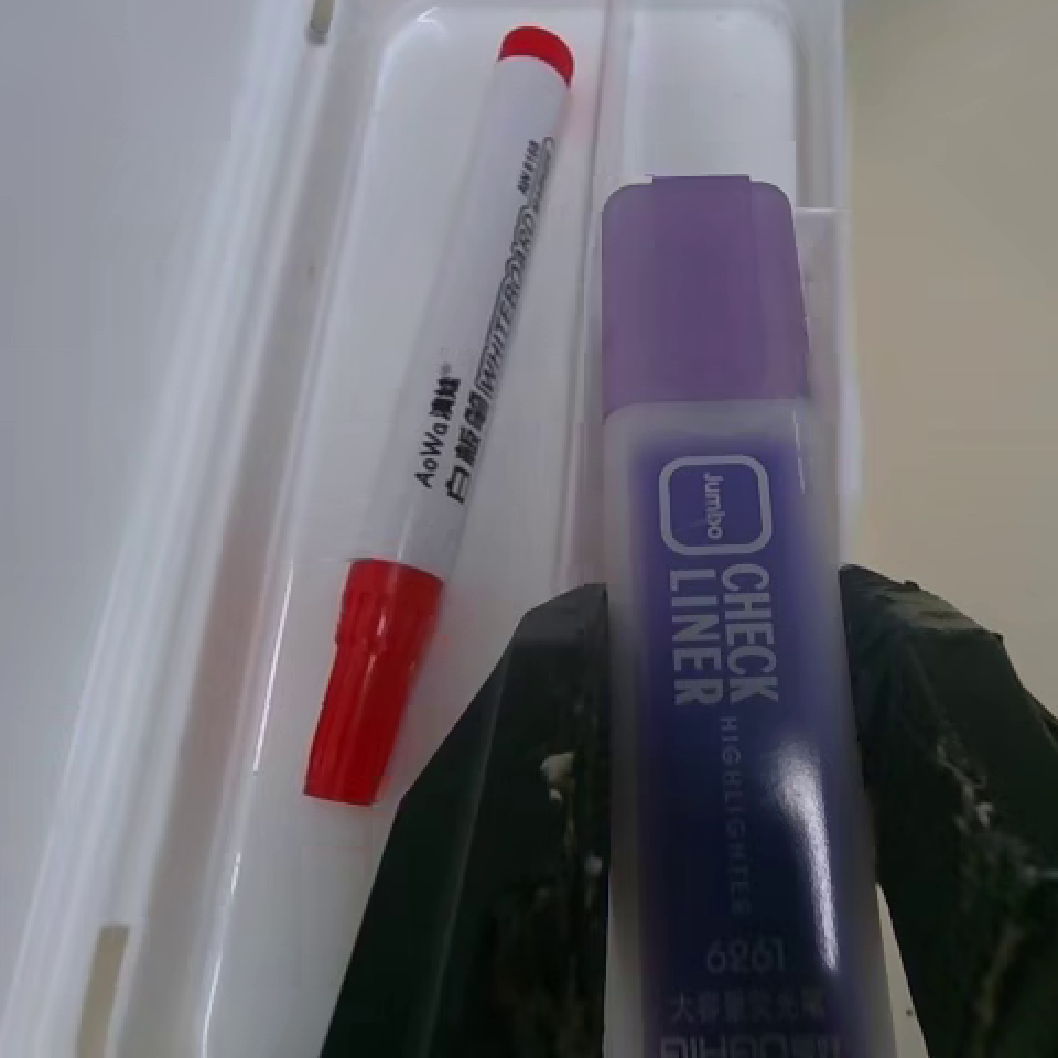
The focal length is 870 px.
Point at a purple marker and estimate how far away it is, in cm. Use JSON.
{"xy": [746, 876], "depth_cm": 7.5}
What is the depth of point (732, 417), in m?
0.09
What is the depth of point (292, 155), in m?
0.15
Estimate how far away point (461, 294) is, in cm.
13.9
